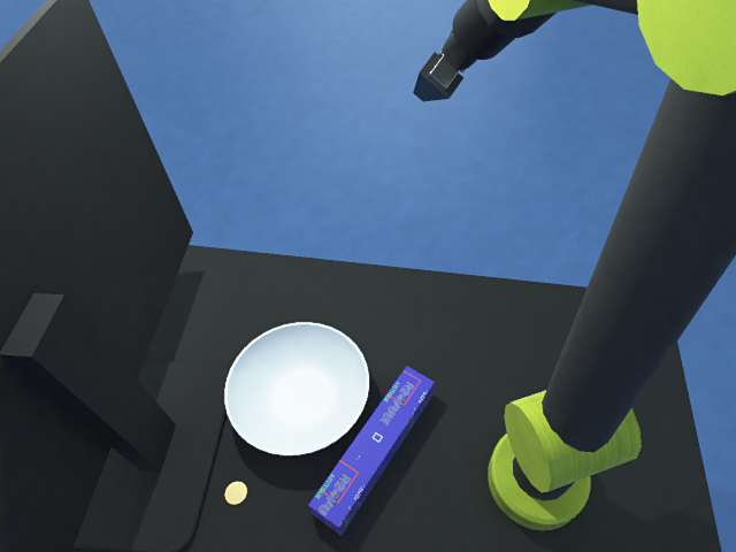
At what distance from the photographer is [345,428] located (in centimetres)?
60.9

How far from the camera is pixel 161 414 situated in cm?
60.6

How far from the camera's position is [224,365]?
2.303ft

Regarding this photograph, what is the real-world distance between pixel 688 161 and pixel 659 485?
1.624ft

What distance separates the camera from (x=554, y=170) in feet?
6.999

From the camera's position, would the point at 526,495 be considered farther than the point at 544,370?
No

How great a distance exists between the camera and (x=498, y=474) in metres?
0.568

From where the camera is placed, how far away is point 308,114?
241.4 cm

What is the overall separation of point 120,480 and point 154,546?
3.48 inches

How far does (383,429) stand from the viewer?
0.602 metres

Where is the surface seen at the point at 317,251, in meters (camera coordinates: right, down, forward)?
(-0.178, -0.090, 1.926)

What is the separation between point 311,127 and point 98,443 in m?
2.002

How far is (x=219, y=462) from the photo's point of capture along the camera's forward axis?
62.5cm

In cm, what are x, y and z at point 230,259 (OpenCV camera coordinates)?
(-20.6, -2.6, 81.0)

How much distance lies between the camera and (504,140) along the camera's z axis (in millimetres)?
2256

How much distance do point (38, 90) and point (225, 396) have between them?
360 millimetres

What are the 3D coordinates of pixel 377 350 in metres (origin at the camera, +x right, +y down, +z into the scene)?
(0.013, 0.098, 0.705)

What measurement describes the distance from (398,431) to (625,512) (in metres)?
0.260

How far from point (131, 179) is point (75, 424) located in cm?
24.9
